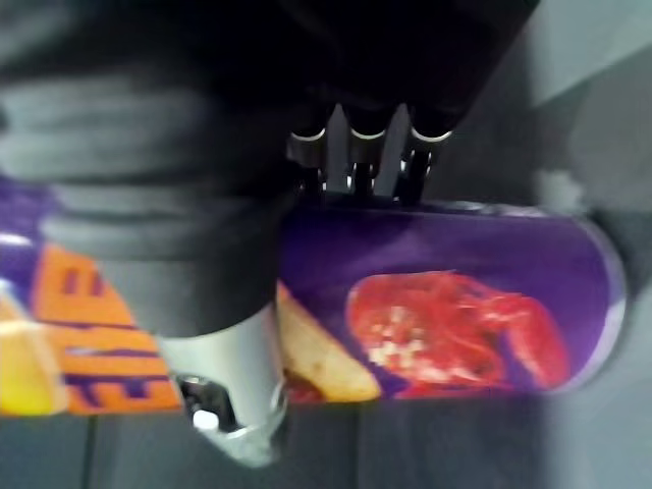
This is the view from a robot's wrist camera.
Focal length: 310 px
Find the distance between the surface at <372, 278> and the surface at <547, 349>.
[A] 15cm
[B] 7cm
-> B
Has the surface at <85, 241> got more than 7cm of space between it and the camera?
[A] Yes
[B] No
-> B
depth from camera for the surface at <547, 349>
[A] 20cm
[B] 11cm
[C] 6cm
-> B
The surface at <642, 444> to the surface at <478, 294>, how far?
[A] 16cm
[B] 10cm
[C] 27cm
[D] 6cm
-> B
